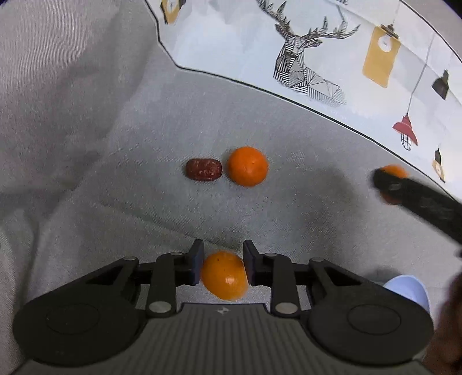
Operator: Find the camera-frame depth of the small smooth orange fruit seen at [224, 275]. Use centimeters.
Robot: 12.6 cm
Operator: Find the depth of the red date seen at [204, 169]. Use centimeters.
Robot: 19.2 cm
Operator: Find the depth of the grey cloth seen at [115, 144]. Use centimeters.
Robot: 20.3 cm
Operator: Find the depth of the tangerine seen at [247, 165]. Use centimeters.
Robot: 18.9 cm
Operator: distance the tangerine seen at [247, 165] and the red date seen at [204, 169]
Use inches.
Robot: 1.6 in
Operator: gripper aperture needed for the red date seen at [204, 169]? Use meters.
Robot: 0.021 m
